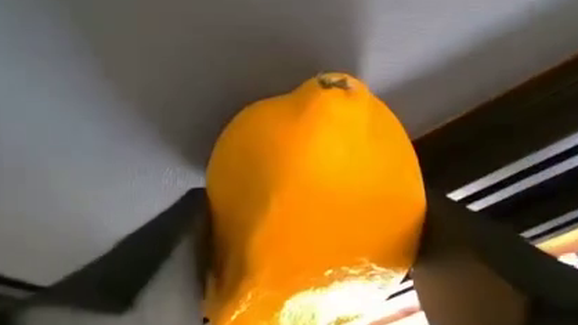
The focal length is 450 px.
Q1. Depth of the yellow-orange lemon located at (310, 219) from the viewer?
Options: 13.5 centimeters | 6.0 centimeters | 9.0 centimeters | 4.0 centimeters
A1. 9.0 centimeters

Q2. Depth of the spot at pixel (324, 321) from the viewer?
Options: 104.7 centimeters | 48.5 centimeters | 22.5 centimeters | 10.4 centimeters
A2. 10.4 centimeters

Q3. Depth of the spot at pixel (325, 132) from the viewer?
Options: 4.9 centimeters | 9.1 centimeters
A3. 9.1 centimeters

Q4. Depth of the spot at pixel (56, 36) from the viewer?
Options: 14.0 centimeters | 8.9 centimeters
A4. 8.9 centimeters

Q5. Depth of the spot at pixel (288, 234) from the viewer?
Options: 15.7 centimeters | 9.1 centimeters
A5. 9.1 centimeters

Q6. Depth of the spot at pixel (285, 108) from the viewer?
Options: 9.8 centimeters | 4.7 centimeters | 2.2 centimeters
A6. 9.8 centimeters

